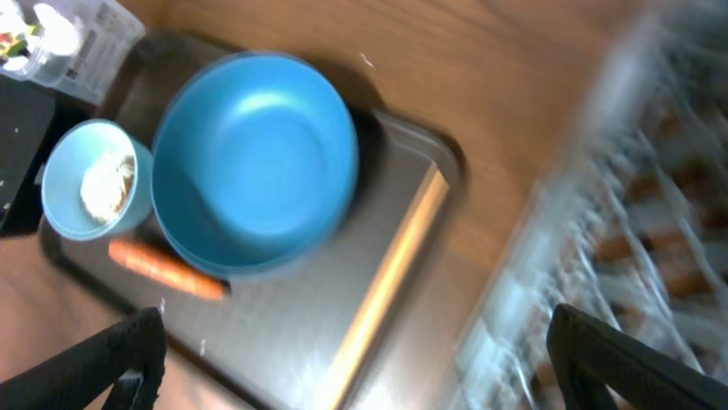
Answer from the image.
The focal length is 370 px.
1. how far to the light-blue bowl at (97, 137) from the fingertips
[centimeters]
approx. 41.4 centimeters
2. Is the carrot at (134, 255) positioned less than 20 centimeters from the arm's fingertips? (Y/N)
N
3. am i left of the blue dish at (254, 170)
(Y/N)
N
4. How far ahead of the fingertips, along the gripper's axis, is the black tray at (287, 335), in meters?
approx. 0.191 meters
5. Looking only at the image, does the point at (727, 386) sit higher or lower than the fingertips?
lower
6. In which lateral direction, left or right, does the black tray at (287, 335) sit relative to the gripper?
left
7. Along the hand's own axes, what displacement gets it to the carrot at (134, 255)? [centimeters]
left 22.8 centimeters, down 12.9 centimeters, forward 23.9 centimeters
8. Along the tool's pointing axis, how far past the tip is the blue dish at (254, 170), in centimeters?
approx. 28.1 centimeters
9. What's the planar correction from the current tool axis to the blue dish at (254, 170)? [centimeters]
left 10.9 centimeters, down 5.3 centimeters
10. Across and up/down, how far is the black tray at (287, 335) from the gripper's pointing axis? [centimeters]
left 7.0 centimeters, down 18.5 centimeters
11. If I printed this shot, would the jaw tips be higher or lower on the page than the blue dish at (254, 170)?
lower
